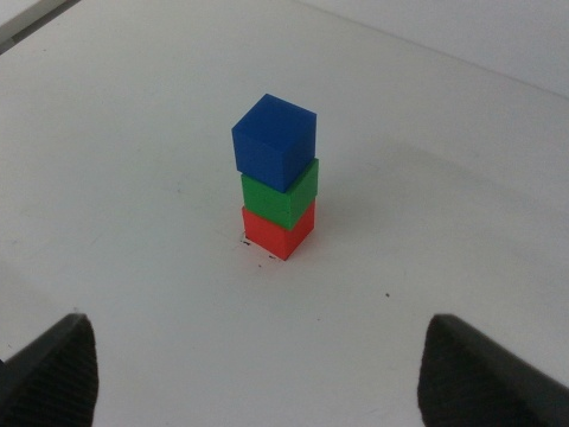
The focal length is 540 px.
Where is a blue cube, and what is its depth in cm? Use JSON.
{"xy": [274, 131], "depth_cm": 41.6}
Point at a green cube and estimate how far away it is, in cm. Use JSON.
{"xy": [280, 206], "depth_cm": 46.0}
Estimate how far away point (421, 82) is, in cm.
64.3
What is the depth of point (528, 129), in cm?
58.5
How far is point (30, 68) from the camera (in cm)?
73.5
